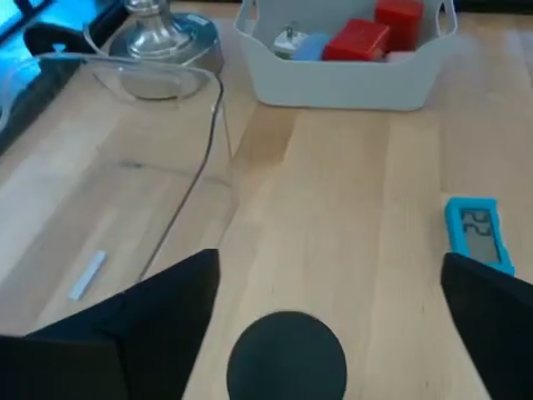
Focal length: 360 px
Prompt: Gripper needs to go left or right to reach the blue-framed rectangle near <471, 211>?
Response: My answer: right.

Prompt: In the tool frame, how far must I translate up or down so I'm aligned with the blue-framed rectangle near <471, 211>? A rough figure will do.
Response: The gripper should go 4 centimeters down.

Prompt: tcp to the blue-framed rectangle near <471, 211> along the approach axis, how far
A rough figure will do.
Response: 16 centimeters.

